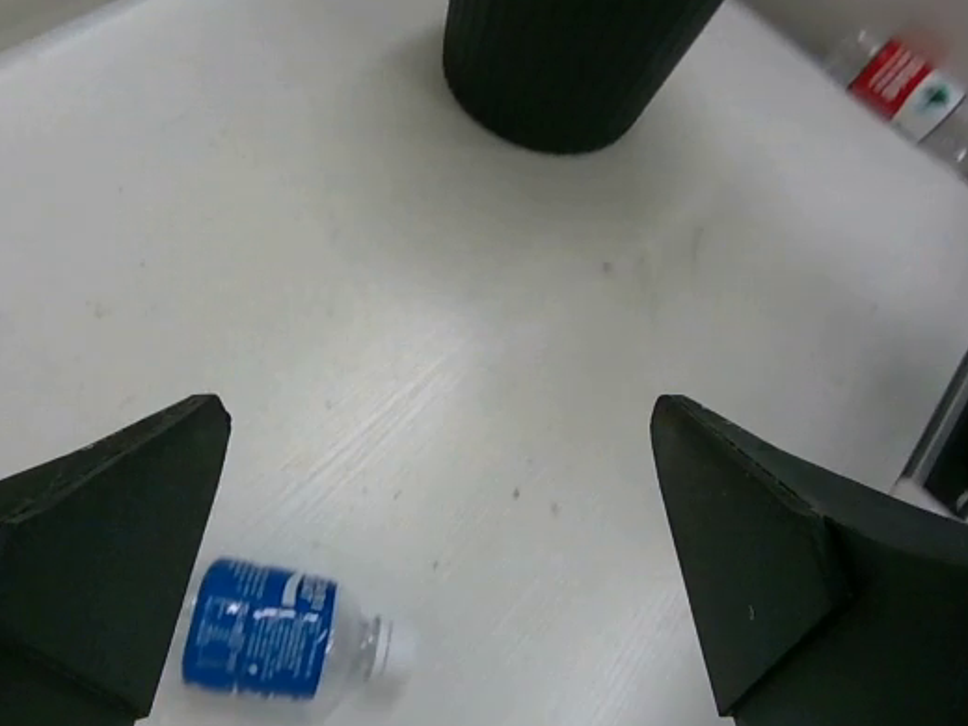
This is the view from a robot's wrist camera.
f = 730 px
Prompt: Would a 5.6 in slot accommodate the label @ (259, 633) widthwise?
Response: yes

